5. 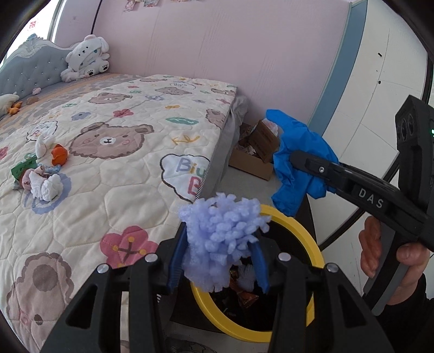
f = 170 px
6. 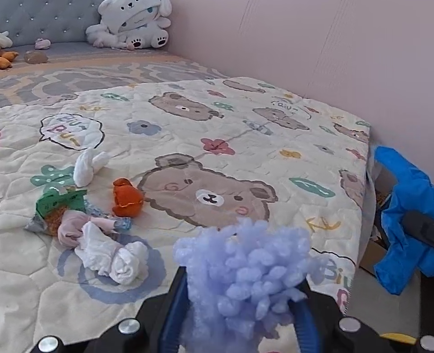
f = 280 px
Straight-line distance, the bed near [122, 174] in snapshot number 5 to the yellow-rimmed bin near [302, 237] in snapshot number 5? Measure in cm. 39.5 cm
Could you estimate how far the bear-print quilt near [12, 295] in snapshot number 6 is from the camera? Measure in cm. 19.7 cm
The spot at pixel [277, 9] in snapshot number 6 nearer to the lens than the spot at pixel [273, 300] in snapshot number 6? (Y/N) N
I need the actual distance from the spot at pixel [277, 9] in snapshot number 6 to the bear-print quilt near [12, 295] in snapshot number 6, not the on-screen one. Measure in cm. 191.9 cm
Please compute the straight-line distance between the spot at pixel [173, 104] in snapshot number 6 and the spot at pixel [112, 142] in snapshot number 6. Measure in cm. 37.7 cm
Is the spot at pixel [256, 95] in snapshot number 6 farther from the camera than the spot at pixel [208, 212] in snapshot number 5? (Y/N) Y
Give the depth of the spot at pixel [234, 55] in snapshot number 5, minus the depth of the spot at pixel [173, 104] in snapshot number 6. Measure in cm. 33.2 cm
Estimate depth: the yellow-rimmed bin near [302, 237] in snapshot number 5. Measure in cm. 32.5 cm
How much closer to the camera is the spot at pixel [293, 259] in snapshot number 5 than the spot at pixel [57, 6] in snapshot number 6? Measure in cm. 145.2 cm
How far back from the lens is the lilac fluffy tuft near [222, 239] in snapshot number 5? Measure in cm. 8.9 cm
